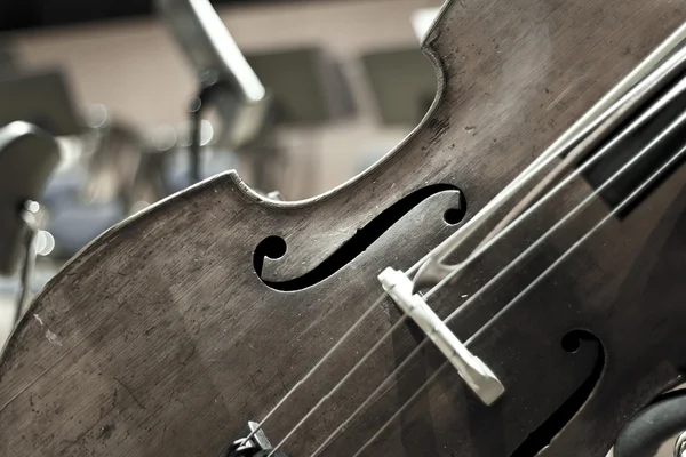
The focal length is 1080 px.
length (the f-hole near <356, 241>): 7.9 inches
